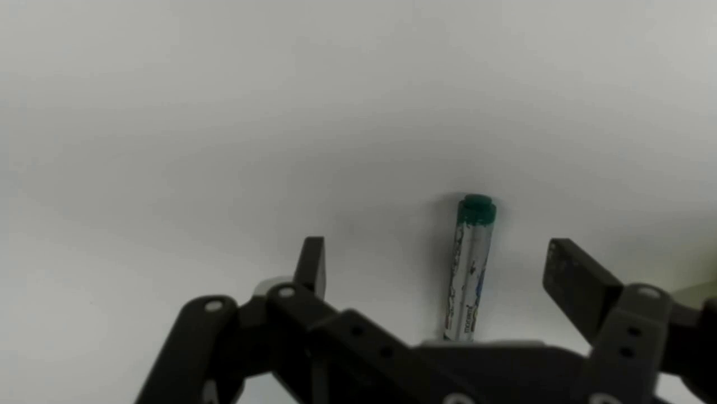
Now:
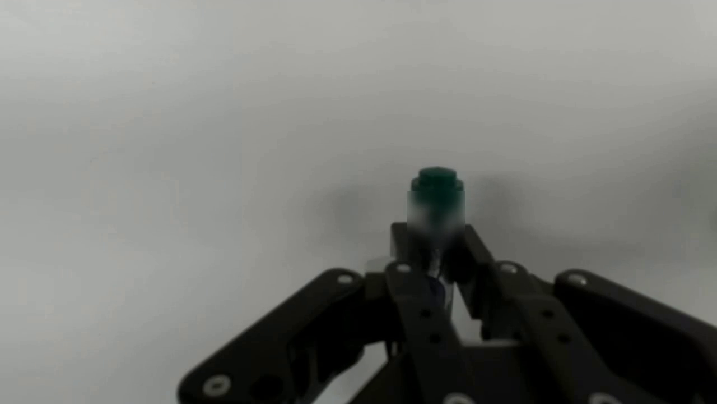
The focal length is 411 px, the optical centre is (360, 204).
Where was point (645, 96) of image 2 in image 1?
[594, 212]
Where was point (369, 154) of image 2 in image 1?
[363, 207]
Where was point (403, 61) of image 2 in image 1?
[410, 140]
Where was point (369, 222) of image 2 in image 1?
[350, 260]
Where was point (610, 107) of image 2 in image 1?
[565, 215]
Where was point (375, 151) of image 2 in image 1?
[368, 206]
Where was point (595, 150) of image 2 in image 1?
[545, 244]
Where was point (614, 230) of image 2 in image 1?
[544, 306]
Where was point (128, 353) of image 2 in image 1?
[115, 322]
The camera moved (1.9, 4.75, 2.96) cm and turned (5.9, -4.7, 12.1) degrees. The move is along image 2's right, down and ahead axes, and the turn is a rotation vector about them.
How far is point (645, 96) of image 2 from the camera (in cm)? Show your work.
In image 1: (594, 212)
Lens distortion: small
With the camera's turn undone = (594, 212) rotated by (-5.9, 4.7, -12.1) degrees = (642, 200)
Shift in y = 200 - 96 = 104 px
Pixels from centre = 200 - 204 = -4 px
Depth = (focal length × move down - pixels from centre × move ahead) / shift = (411 × 4.75 - (-4) × 2.96) / 104 = (1952.25 - (-11.84)) / 104 = 1964.09 / 104 = 18.9 cm
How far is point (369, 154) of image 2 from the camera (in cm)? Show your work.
In image 1: (363, 207)
Lens distortion: small
With the camera's turn undone = (363, 207) rotated by (-5.9, 4.7, -12.1) degrees = (402, 245)
Shift in y = 245 - 154 = 91 px
Pixels from centre = 245 - 204 = 41 px
Depth = (focal length × move down - pixels from centre × move ahead) / shift = (411 × 4.75 - 41 × 2.96) / 91 = (1952.25 - 121.36) / 91 = 1830.89 / 91 = 20.1 cm
